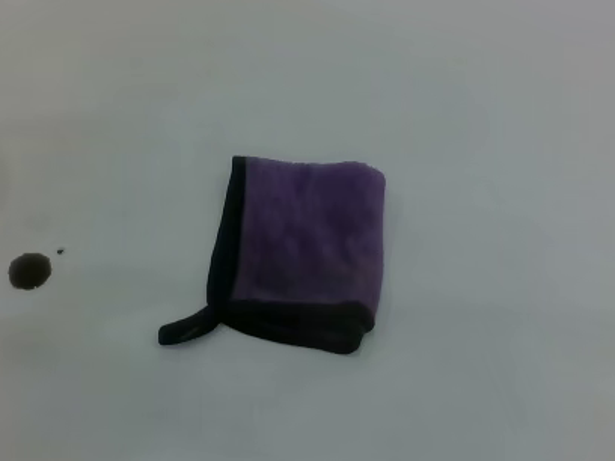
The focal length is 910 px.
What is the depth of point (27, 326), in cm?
55.4
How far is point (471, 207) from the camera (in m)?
0.588
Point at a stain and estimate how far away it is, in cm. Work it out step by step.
Pixel: (30, 268)
Edges: (8, 271), (50, 271)
Apparent size = 50 - 8 = 42 px
Physical size ~ 2.6 cm
Depth = focal length * physical size / apparent size = 910 * 2.6 / 42 = 56.3 cm
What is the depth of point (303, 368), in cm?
53.3
